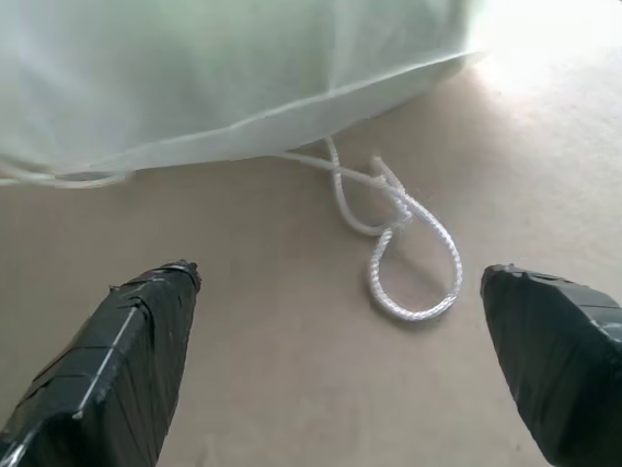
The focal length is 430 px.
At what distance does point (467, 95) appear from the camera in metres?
0.26

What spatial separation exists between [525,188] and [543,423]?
0.17 metres

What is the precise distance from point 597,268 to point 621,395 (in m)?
0.17

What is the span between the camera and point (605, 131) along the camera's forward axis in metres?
0.25

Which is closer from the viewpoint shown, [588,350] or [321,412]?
[588,350]

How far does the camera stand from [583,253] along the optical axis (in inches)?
8.17

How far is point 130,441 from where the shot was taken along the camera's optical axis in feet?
0.20

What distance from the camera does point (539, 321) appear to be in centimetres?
8.0

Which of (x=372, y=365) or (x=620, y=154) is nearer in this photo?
(x=372, y=365)

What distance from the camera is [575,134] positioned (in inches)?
9.77

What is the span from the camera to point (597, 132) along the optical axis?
24.9 centimetres

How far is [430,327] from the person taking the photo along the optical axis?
0.18 m

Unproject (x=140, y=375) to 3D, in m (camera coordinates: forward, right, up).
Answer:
(0.066, -0.027, -0.022)

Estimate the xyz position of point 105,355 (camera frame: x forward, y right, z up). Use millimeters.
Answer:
(60, -29, -17)

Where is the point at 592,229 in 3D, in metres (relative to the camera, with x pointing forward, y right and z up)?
(0.215, 0.137, 0.002)

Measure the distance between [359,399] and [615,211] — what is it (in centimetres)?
16.3

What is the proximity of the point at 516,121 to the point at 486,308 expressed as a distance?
0.18 metres

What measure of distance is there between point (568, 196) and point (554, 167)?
0.064 ft

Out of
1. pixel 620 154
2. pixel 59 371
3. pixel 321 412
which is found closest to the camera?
pixel 59 371

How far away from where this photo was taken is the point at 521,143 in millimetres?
243

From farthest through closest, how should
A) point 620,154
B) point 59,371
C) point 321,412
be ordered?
point 620,154
point 321,412
point 59,371

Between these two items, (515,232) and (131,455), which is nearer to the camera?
(131,455)
